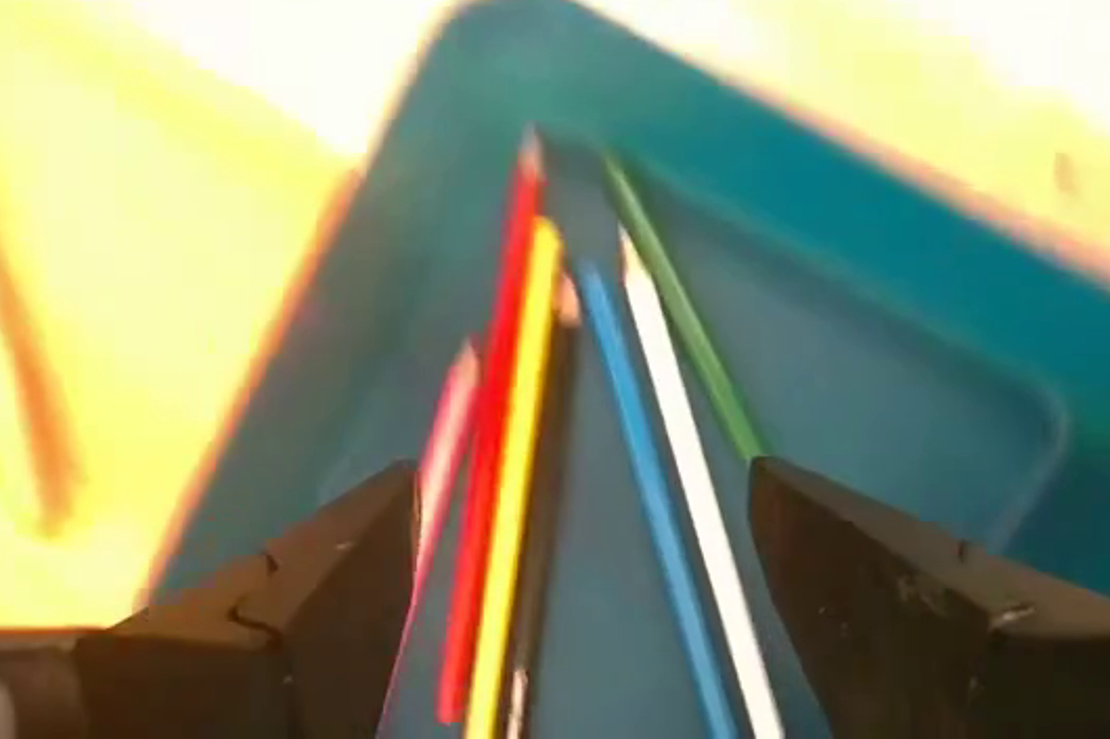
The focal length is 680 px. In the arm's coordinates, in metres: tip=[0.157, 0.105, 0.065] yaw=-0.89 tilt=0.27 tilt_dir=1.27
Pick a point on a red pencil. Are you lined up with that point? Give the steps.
Red pencil: pixel (491, 405)
Spot straight below the gripper: (602, 391)
Error right in the image ≈ -0.032 m
Error up in the image ≈ -0.004 m
Image right, in the arm's axes = (cos(yaw), sin(yaw)) = (cos(-0.89), sin(-0.89)) = (0.629, -0.777)
Image up, in the arm's axes = (-sin(yaw), cos(yaw)) = (0.777, 0.629)
Move = error right × image right + error up × image up = -0.032 × (0.629, -0.777) + (-0.004) × (0.777, 0.629) = (-0.023, 0.022) m
New position = tip + move = (0.157, 0.105) + (-0.023, 0.022) = (0.134, 0.127) m
Length of the move = √((-0.023)² + 0.022²) = 0.032 m
Lined up (within 0.02 m)? 0.032 ≥ 0.02, so no
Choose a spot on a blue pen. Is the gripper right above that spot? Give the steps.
Blue pen: pixel (604, 319)
Spot straight below the gripper: (602, 391)
Error right in the image ≈ 0.000 m
Error up in the image ≈ 0.021 m
Image right, in the arm's axes = (cos(yaw), sin(yaw)) = (cos(-0.89), sin(-0.89)) = (0.629, -0.777)
Image up, in the arm's axes = (-sin(yaw), cos(yaw)) = (0.777, 0.629)
Move = error right × image right + error up × image up = 0.000 × (0.629, -0.777) + 0.021 × (0.777, 0.629) = (0.016, 0.013) m
New position = tip + move = (0.157, 0.105) + (0.016, 0.013) = (0.173, 0.118) m
Length of the move = √(0.016² + 0.013²) = 0.021 m
Lined up (within 0.02 m)? 0.021 ≥ 0.02, so no
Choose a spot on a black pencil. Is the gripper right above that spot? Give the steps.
Black pencil: pixel (551, 449)
Spot straight below the gripper: (602, 391)
Error right in the image ≈ -0.015 m
Error up in the image ≈ -0.016 m
Image right, in the arm's axes = (cos(yaw), sin(yaw)) = (cos(-0.89), sin(-0.89)) = (0.629, -0.777)
Image up, in the arm's axes = (-sin(yaw), cos(yaw)) = (0.777, 0.629)
Move = error right × image right + error up × image up = -0.015 × (0.629, -0.777) + (-0.016) × (0.777, 0.629) = (-0.022, 0.002) m
New position = tip + move = (0.157, 0.105) + (-0.022, 0.002) = (0.135, 0.107) m
Length of the move = √((-0.022)² + 0.002²) = 0.022 m
Lined up (within 0.02 m)? 0.022 ≥ 0.02, so no
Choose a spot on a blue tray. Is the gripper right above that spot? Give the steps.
Blue tray: pixel (958, 379)
Spot straight below the gripper: (602, 391)
Error right in the image ≈ 0.093 m
Error up in the image ≈ 0.006 m
Image right, in the arm's axes = (cos(yaw), sin(yaw)) = (cos(-0.89), sin(-0.89)) = (0.629, -0.777)
Image up, in the arm's axes = (-sin(yaw), cos(yaw)) = (0.777, 0.629)
Move = error right × image right + error up × image up = 0.093 × (0.629, -0.777) + 0.006 × (0.777, 0.629) = (0.063, -0.068) m
New position = tip + move = (0.157, 0.105) + (0.063, -0.068) = (0.220, 0.037) m
Length of the move = √(0.063² + (-0.068)²) = 0.093 m
Lined up (within 0.02 m)? 0.093 ≥ 0.02, so no
